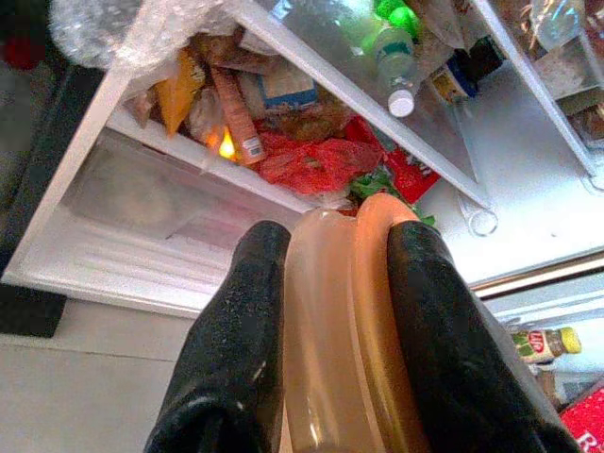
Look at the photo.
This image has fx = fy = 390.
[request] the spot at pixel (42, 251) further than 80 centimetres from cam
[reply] No.
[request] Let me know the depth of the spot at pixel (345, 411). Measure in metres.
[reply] That's 0.064 metres.
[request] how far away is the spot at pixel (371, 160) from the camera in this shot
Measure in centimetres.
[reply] That's 65.4 centimetres.
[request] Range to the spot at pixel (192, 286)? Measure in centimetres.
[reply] About 80.4 centimetres.
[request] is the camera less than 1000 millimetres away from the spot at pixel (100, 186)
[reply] Yes.
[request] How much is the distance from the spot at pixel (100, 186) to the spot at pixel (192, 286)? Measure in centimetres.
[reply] I get 28.5 centimetres.
